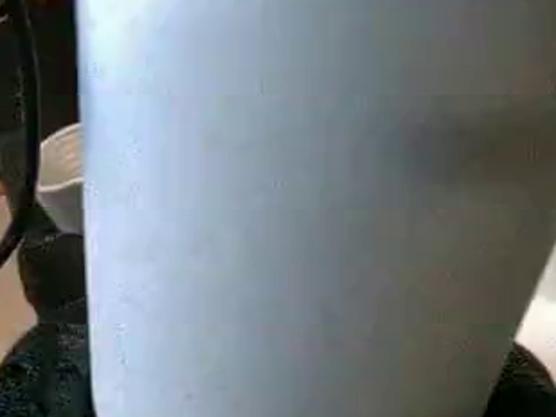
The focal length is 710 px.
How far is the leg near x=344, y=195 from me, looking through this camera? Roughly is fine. About 51 millimeters
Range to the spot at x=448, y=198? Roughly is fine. About 52 millimeters
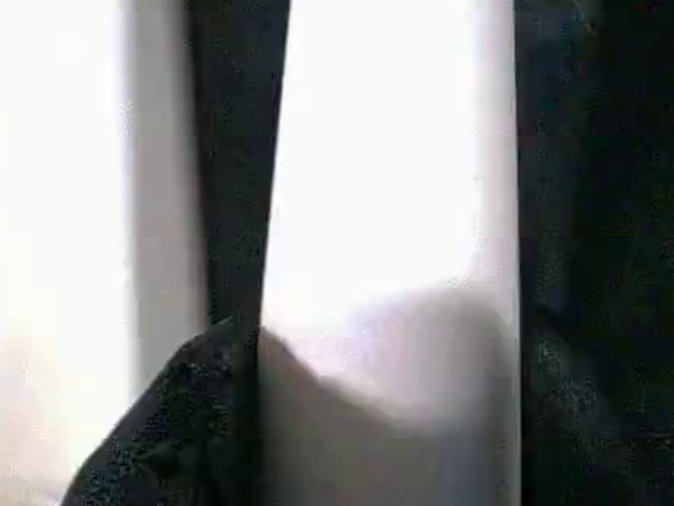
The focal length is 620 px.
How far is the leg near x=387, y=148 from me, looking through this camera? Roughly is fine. About 93 millimeters
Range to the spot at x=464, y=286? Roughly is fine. About 87 millimeters
